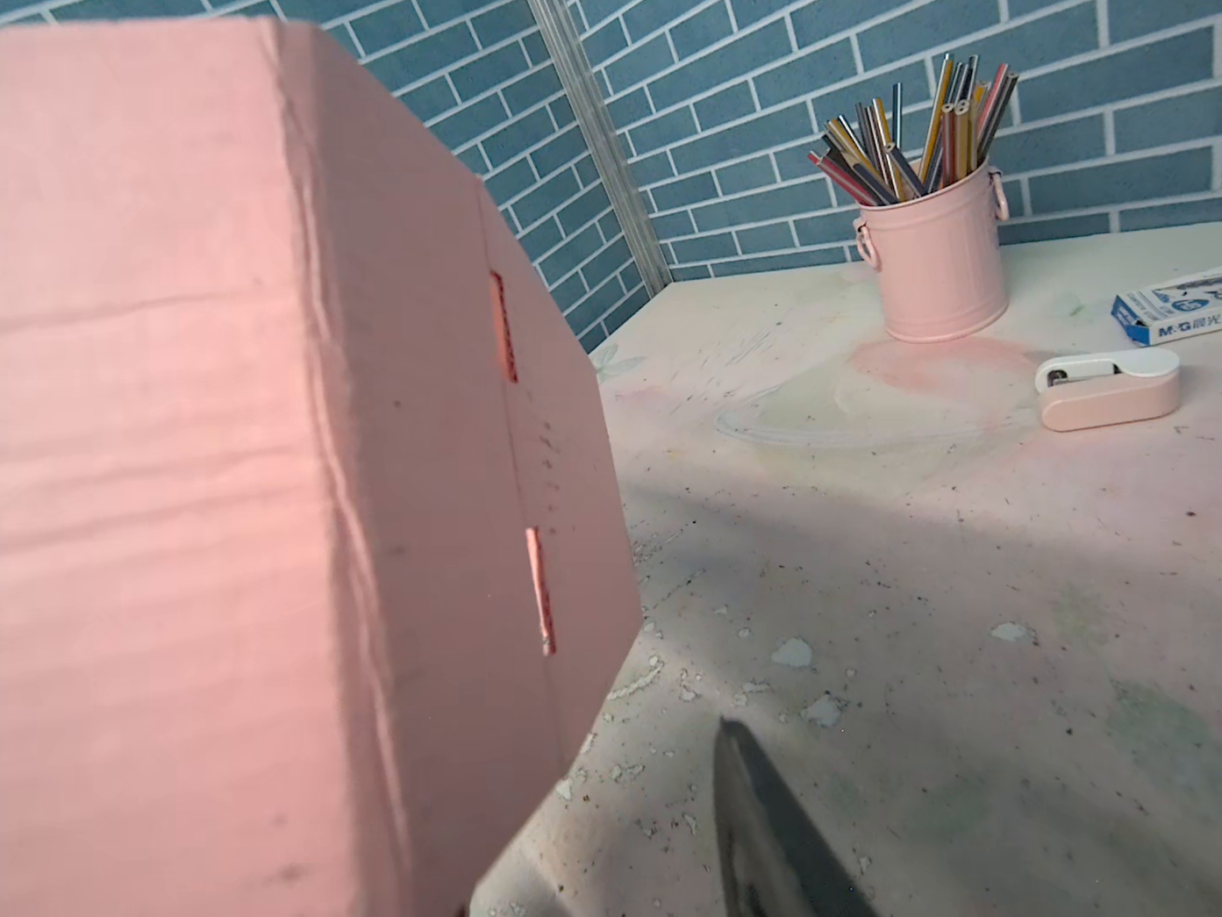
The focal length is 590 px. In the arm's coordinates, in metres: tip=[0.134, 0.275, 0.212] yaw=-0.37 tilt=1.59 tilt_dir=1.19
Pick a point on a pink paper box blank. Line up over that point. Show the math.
Pink paper box blank: at (263, 534)
Where the gripper would land: (578, 755)
Gap right in the image: about -0.001 m
Gap up in the image: about -0.021 m, after correcting for the viewing angle (in raw pixels, the point is above the landing spot)
Image right, in the arm's axes = (cos(yaw), sin(yaw)) = (cos(-0.37), sin(-0.37)) = (0.932, -0.362)
Image up, in the arm's axes = (-sin(yaw), cos(yaw)) = (0.362, 0.932)
Move = gap right * image right + gap up * image up = -0.001 * (0.932, -0.362) + (-0.021) * (0.362, 0.932) = (-0.009, -0.019) m
Goal = tip + move = (0.134, 0.275) + (-0.009, -0.019) = (0.125, 0.256) m
Length of the move = sqrt((-0.009)^2 + (-0.019)^2) = 0.021 m
Lined up already (within 0.02 m)? 0.021 >= 0.02, so no
